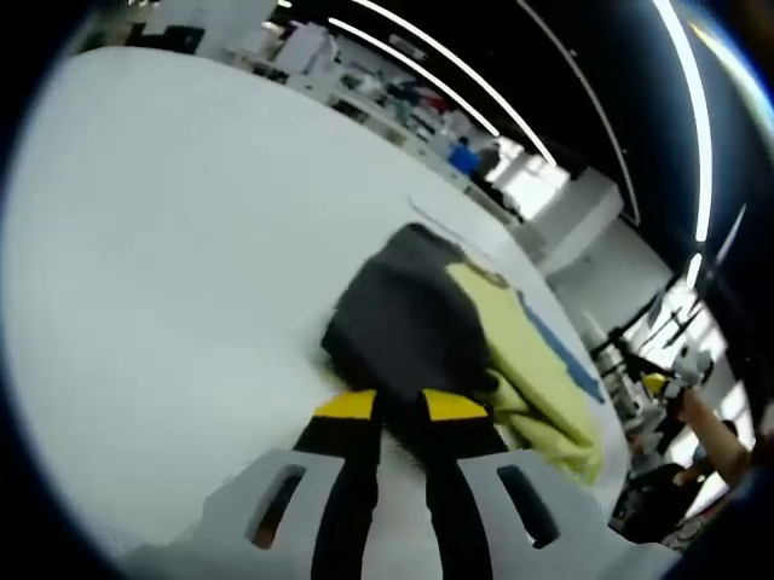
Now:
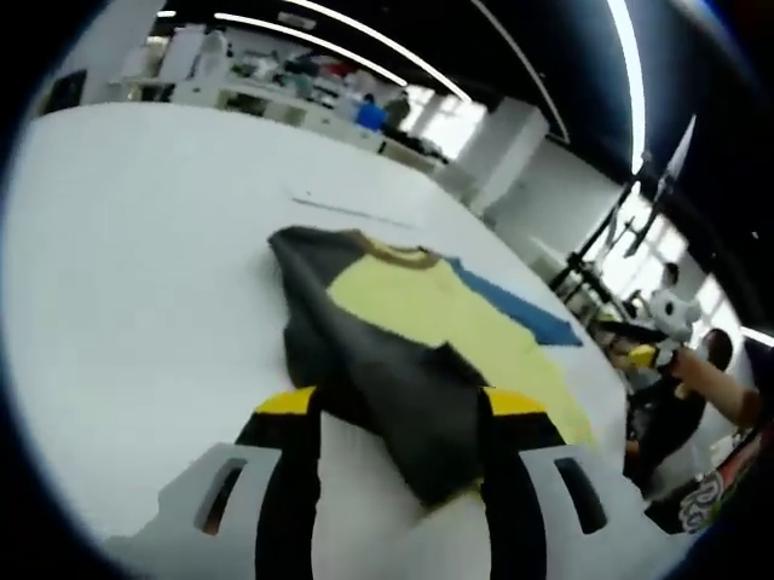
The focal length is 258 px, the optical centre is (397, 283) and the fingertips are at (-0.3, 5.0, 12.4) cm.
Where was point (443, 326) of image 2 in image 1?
[503, 337]
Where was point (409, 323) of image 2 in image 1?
[483, 323]
